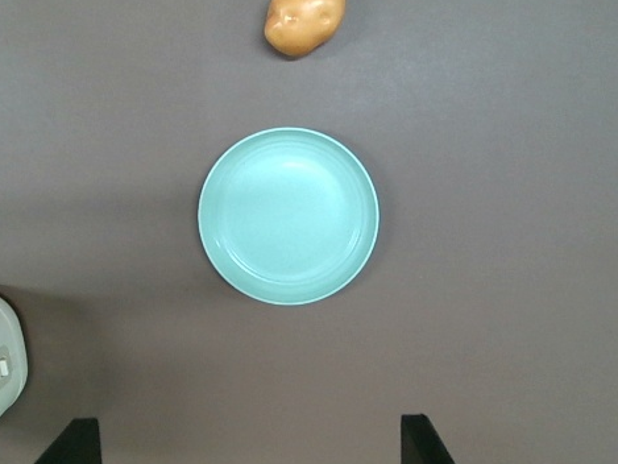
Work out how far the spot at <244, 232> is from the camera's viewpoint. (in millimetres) 578 mm.
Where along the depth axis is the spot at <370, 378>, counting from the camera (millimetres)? 629 mm.
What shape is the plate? Round
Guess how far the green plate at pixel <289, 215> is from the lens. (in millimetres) 576 mm.
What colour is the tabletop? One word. Grey
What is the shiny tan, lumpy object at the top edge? A potato, possibly a toy
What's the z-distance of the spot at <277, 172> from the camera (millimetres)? 566 mm.
